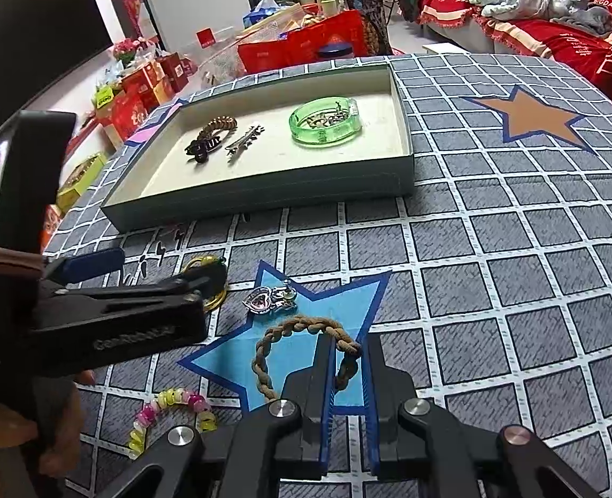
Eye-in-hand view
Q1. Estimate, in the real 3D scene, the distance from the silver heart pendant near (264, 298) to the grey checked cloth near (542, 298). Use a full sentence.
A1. The Euclidean distance from the silver heart pendant near (264, 298) to the grey checked cloth near (542, 298) measures 16.8 centimeters.

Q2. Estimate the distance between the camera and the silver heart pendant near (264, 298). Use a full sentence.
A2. The silver heart pendant near (264, 298) is at a depth of 19.9 centimeters.

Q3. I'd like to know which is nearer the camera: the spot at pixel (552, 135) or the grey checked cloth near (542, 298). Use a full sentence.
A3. In this photo, of the spot at pixel (552, 135) and the grey checked cloth near (542, 298), the one closer to the camera is the grey checked cloth near (542, 298).

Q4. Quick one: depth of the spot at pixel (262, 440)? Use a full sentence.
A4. The scene depth at the spot at pixel (262, 440) is 6.3 centimeters.

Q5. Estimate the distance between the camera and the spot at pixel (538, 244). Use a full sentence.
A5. Relative to the camera, the spot at pixel (538, 244) sits at a depth of 17.7 centimeters.

